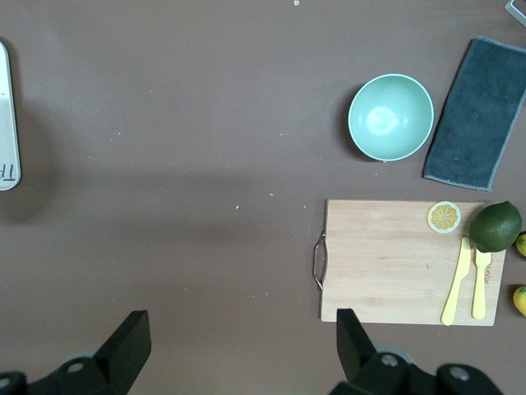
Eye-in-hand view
The physical width of the lemon slice at pixel (445, 216) comes out to 2 inches.
